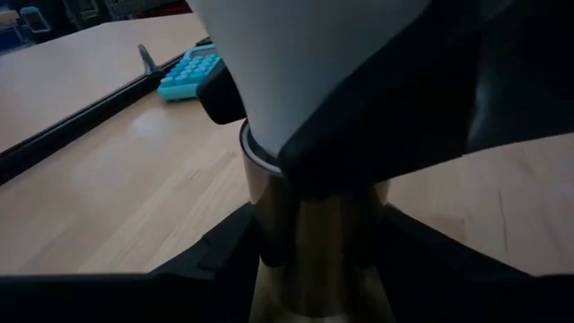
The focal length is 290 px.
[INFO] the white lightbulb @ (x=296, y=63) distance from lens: 0.050 metres
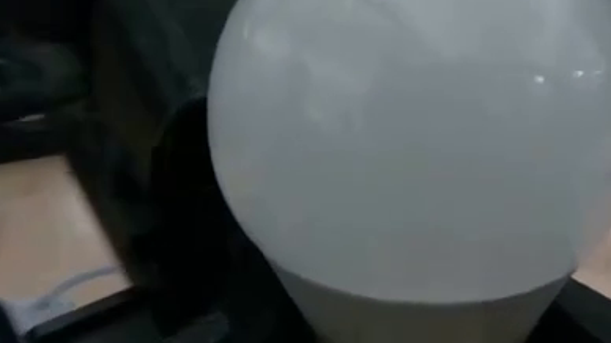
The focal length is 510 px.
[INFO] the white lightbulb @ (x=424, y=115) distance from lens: 0.057 metres
